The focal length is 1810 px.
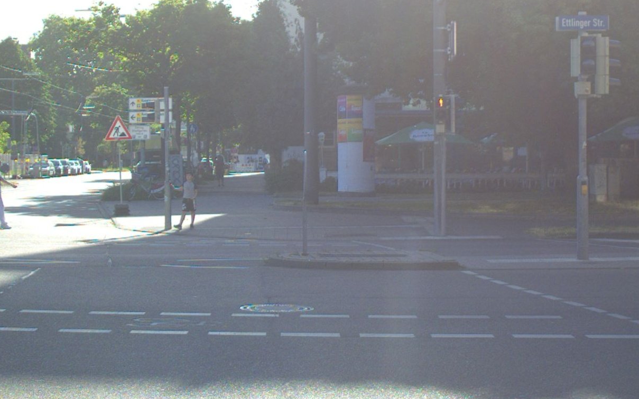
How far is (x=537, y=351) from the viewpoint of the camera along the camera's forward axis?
50.6ft

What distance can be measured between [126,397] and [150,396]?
0.54 feet

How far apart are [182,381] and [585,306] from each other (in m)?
7.52

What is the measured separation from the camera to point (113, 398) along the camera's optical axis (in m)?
12.0

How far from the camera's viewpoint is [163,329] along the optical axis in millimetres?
16906

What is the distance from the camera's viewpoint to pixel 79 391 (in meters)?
12.3

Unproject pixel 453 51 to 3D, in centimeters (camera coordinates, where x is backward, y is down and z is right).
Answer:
(-4060, -329, 299)

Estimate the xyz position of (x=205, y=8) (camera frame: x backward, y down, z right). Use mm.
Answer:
(-75942, -7957, -4801)

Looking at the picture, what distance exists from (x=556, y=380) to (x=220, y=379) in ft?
8.20

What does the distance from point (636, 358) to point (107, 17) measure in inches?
2535

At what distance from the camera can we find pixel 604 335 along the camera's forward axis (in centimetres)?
1676

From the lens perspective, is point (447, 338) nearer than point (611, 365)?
No

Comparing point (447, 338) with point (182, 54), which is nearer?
point (447, 338)

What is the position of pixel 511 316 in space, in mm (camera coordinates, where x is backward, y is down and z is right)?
(-18402, 1183, 1950)

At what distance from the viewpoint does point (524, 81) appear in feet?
156

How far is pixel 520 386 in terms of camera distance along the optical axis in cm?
1320

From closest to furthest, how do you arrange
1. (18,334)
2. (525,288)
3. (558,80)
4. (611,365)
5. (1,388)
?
1. (1,388)
2. (611,365)
3. (18,334)
4. (525,288)
5. (558,80)

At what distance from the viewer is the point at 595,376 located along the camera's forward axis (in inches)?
542

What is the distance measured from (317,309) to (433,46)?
27105mm

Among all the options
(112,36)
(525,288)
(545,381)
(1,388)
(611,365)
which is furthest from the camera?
(112,36)

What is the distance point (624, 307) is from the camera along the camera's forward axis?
19399mm

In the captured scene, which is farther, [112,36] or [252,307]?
[112,36]

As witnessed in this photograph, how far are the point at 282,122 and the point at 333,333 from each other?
184 feet
